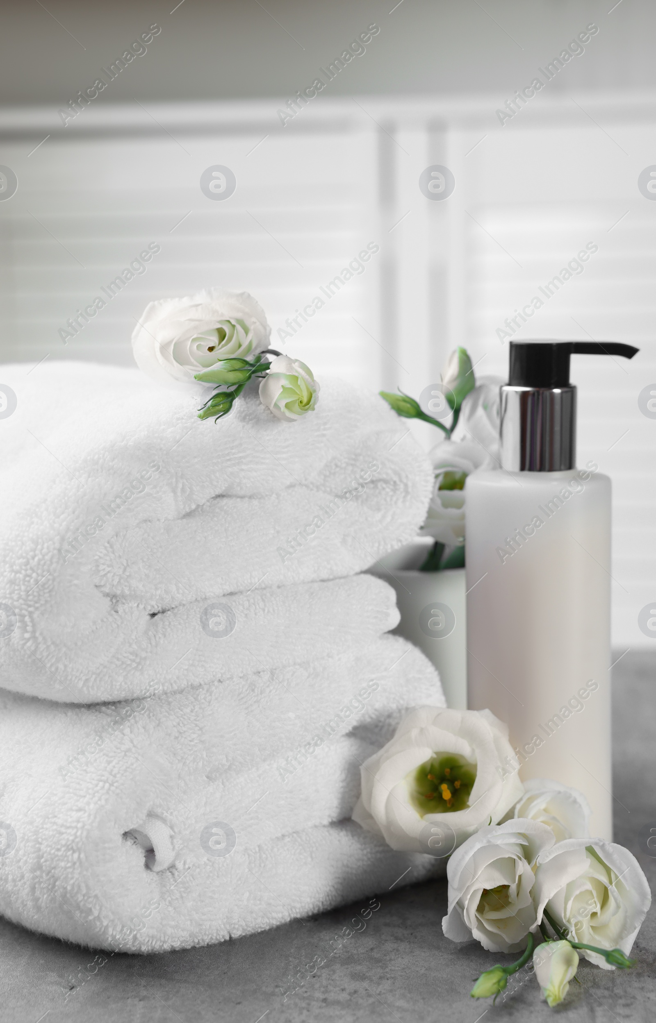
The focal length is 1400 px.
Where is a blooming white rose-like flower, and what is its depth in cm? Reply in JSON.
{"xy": [437, 781], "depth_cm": 50.1}
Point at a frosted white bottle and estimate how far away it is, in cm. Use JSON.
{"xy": [543, 583], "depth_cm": 50.9}
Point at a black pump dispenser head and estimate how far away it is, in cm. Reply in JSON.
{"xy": [545, 403], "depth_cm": 50.6}
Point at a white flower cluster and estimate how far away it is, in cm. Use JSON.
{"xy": [502, 846], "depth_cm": 46.2}
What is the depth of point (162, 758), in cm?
45.9
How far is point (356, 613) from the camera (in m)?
0.511
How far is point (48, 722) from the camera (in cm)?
47.4
